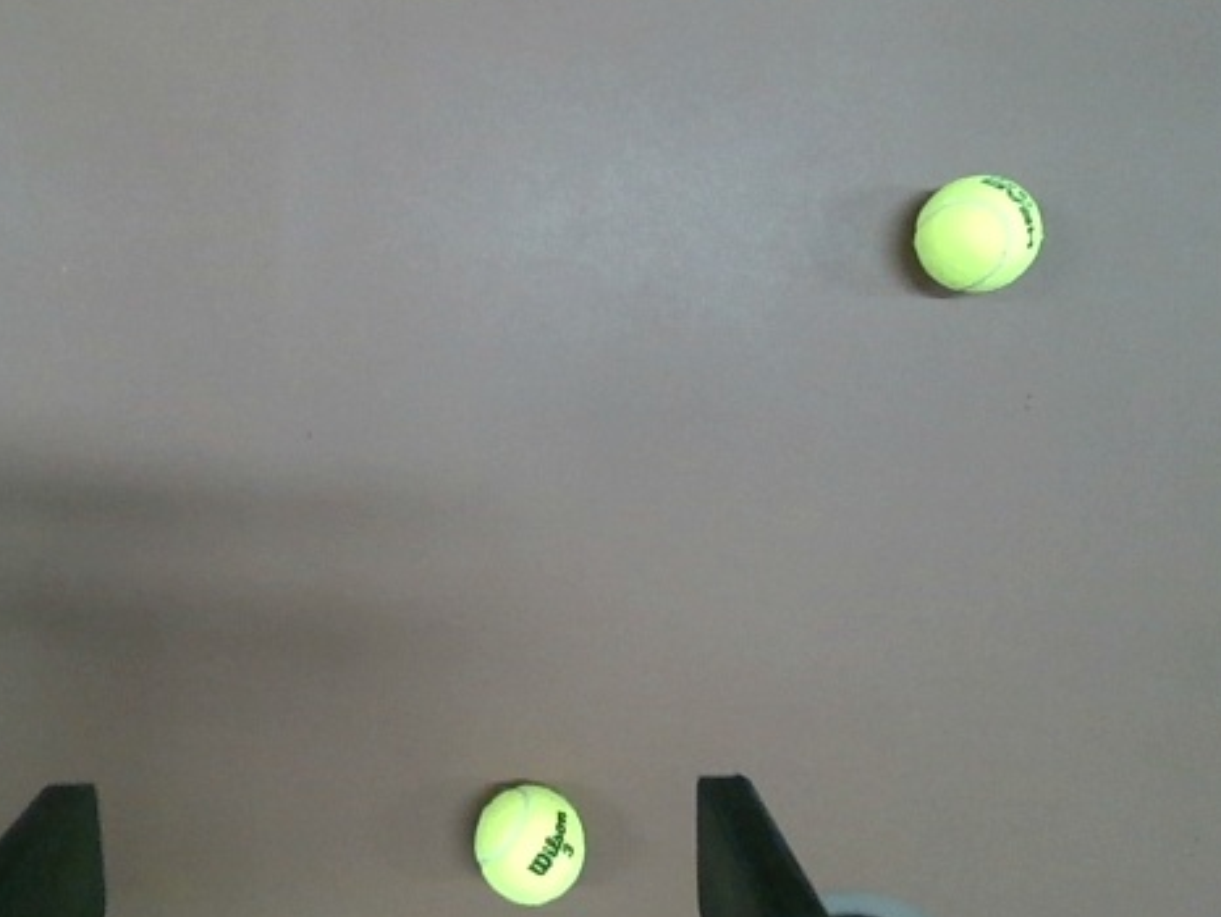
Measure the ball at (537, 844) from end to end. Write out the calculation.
Actual size ≈ 6.5 cm
Edge pixels: (475, 844), (582, 844)
Size in pixels = 582 - 475 = 107 px
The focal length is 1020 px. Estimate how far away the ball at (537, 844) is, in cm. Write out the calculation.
Distance from the camera = focal length × actual size / size in pixels = 1020 × 6.5 / 107 = 62.0 cm
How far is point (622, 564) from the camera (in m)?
0.65
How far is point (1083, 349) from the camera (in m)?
0.63
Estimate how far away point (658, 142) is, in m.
0.62
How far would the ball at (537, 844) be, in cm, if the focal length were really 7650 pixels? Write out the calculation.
Distance from the camera = focal length × actual size / size in pixels = 7650 × 6.5 / 107 = 464.7 cm
